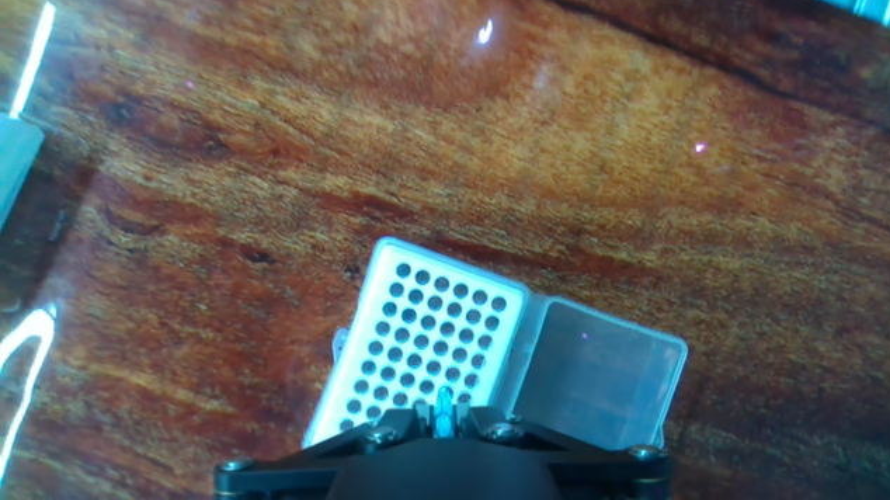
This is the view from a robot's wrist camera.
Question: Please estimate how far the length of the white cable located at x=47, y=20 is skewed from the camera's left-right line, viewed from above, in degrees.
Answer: About 74 deg.

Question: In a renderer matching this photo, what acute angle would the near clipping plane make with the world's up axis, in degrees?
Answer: About 88 deg.

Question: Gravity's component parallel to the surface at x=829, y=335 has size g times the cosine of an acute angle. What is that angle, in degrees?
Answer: About 90 deg.

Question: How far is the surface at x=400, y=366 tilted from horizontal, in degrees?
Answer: About 0 deg.

